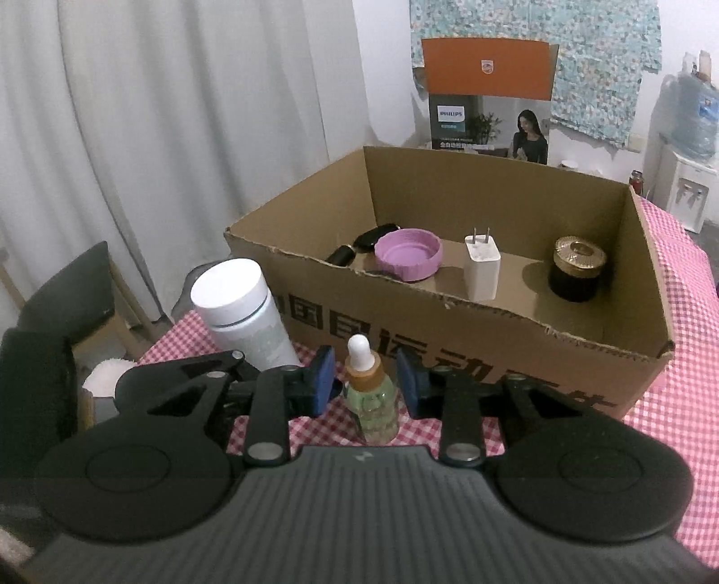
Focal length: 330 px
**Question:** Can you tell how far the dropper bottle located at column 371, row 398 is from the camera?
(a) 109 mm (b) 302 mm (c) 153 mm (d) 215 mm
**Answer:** c

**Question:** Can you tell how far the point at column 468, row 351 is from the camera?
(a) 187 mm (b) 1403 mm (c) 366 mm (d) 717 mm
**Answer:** a

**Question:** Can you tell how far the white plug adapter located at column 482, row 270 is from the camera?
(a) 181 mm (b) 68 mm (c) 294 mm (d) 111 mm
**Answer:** c

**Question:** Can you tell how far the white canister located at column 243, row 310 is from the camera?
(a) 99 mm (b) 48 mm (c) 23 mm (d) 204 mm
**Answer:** d

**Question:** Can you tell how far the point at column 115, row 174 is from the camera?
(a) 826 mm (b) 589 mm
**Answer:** a

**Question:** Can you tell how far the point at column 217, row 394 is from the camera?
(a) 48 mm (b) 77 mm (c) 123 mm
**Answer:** b

